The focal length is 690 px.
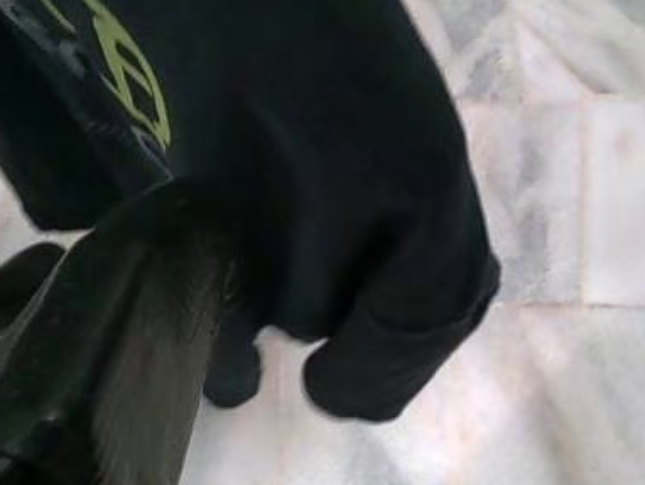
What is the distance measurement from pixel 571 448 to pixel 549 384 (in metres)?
0.076

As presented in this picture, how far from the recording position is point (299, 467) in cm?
75.1

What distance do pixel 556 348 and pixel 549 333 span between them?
0.78 inches

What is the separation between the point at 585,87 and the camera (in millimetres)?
940

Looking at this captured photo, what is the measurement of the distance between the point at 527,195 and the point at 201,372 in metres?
0.848

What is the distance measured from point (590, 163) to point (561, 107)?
0.090 m

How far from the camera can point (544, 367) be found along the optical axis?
0.809m

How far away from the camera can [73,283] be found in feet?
0.223

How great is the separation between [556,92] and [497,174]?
16.5 cm

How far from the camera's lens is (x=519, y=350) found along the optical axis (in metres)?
0.813

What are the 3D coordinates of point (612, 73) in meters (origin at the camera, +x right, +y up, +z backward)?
(0.419, 0.245, -0.952)

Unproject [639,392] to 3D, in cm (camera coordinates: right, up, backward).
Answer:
(38.5, -18.3, -80.9)

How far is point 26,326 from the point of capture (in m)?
0.066

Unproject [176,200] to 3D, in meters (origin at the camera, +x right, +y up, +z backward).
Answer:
(-0.018, 0.005, -0.084)

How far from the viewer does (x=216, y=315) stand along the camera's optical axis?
0.295 ft

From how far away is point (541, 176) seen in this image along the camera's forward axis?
0.890 meters

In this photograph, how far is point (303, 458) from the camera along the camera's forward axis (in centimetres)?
75.4

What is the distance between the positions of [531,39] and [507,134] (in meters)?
0.163
